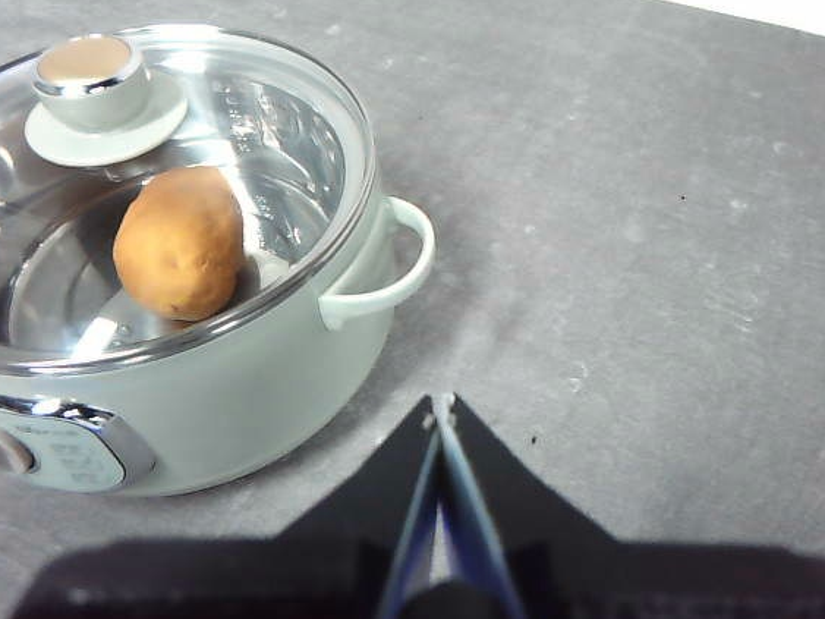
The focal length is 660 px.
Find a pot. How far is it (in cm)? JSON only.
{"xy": [95, 395], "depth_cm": 26.2}
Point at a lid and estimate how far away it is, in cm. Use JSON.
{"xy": [271, 118], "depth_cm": 39.0}
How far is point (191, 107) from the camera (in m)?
0.392
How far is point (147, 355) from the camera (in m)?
0.257
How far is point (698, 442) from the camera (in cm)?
37.9
